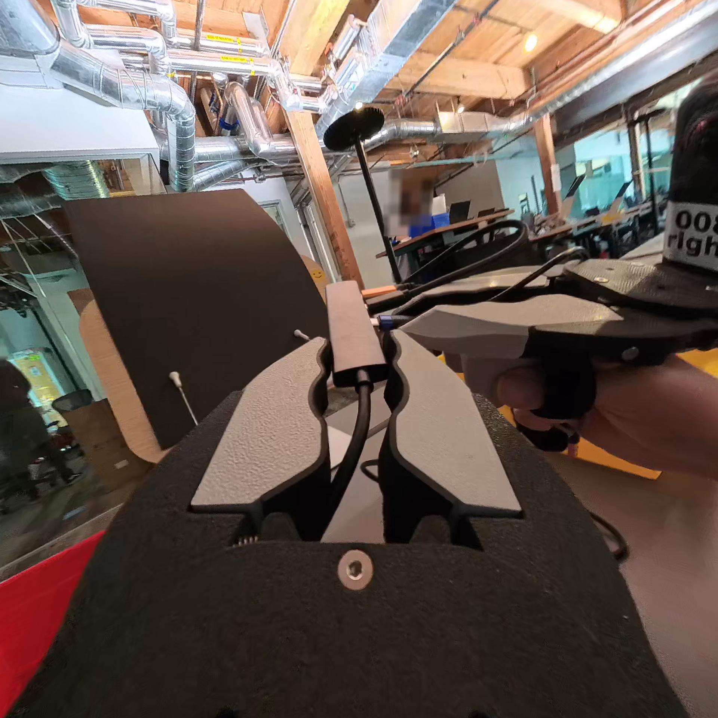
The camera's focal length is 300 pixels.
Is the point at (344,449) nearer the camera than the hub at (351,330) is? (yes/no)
no
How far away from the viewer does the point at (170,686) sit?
about 0.04 m
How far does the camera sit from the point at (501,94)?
about 4.61 m
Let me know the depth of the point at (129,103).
about 2.07 m
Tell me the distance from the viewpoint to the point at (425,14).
about 2.12 m
